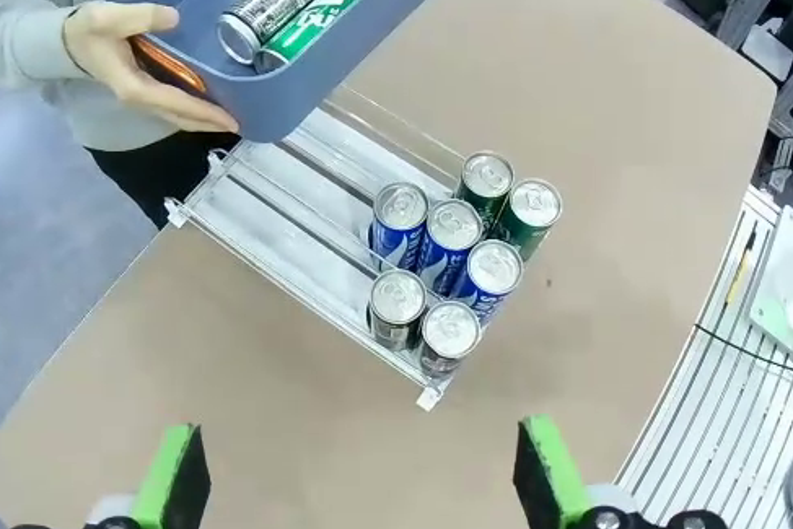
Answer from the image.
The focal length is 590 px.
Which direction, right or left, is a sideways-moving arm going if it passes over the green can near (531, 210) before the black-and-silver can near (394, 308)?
Left.
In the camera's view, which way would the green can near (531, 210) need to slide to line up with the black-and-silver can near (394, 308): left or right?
Left.
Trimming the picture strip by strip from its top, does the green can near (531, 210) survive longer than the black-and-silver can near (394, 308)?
No.
